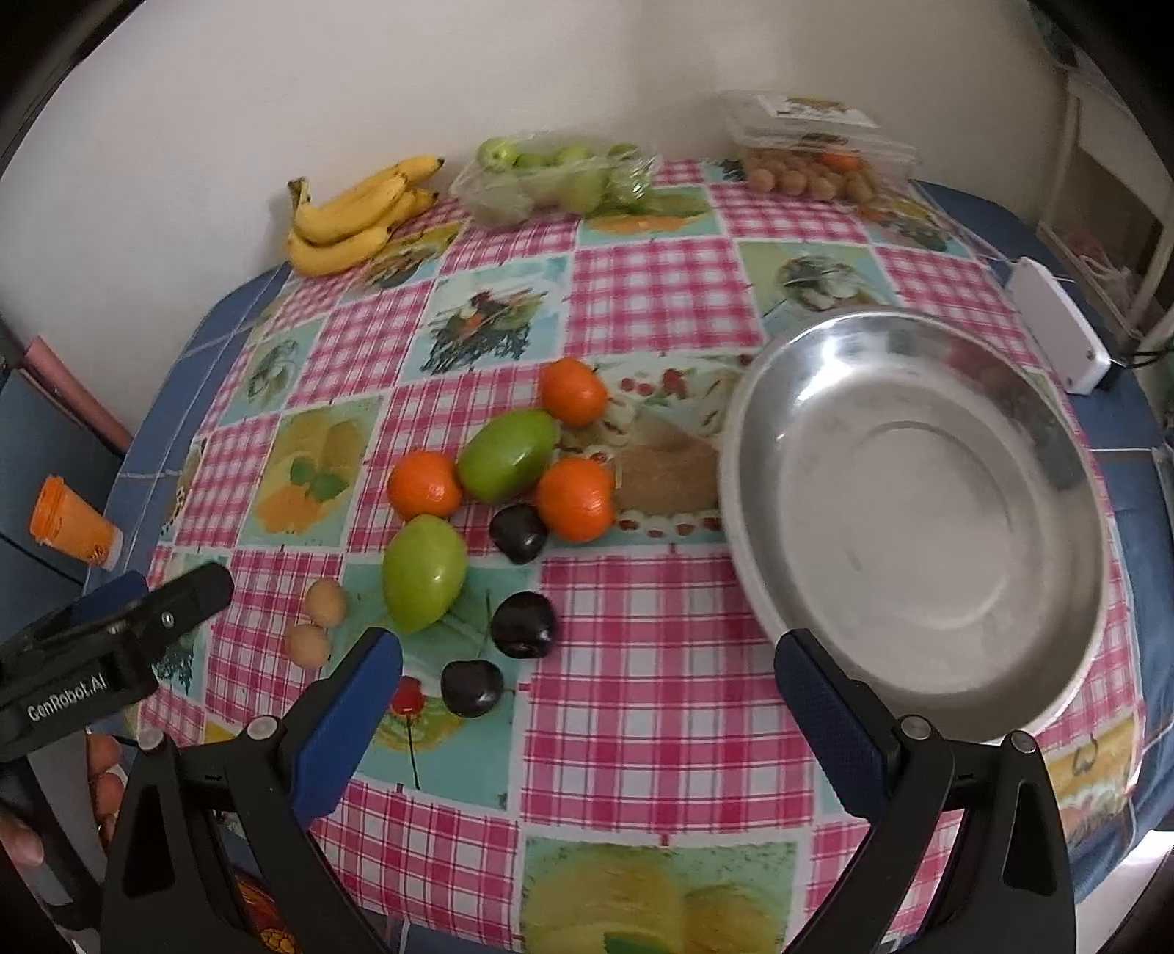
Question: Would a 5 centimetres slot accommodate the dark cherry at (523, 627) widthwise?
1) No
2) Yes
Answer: 2

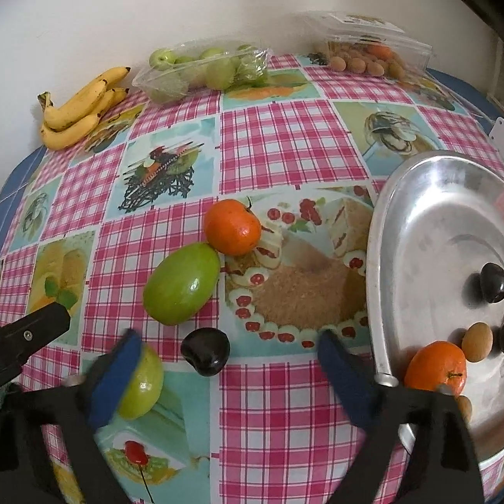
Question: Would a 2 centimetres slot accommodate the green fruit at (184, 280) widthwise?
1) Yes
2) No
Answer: 2

